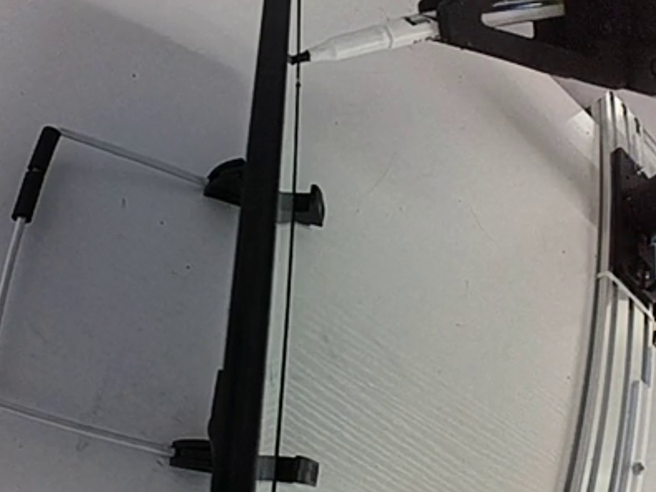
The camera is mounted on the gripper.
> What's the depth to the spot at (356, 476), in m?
The depth at the spot at (356, 476) is 0.302 metres.
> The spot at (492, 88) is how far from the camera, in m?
The distance between the lens and the spot at (492, 88) is 0.550 metres.
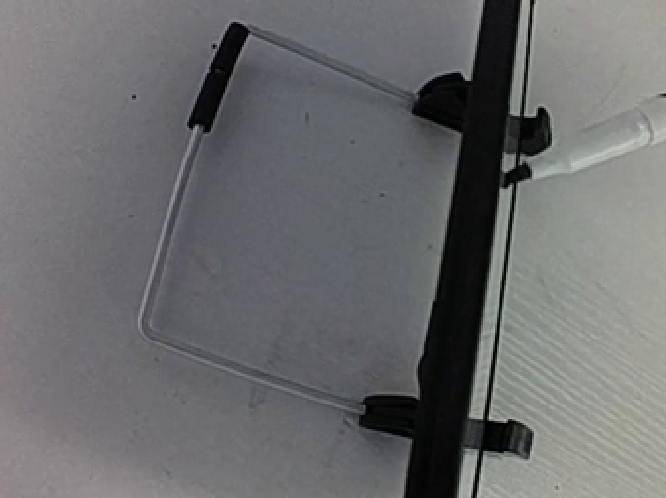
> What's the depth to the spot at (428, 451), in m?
The depth at the spot at (428, 451) is 0.073 metres.
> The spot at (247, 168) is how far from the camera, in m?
The distance between the lens and the spot at (247, 168) is 0.299 metres.
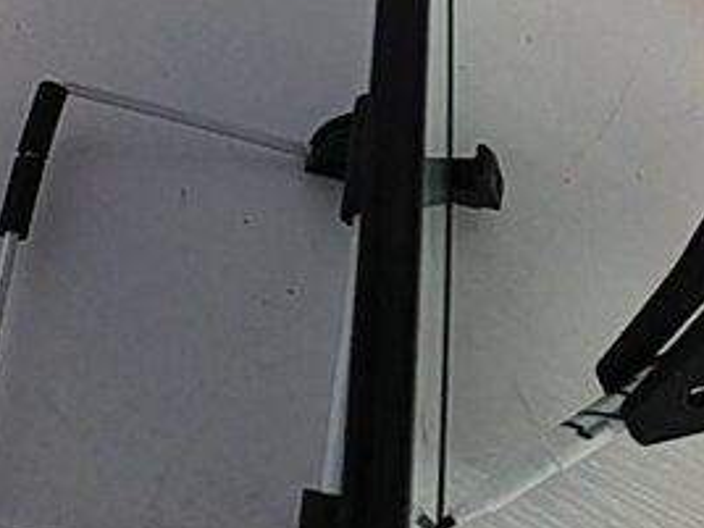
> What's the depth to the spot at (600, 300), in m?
The depth at the spot at (600, 300) is 0.343 metres.
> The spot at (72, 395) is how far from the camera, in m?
The distance between the lens and the spot at (72, 395) is 0.273 metres.
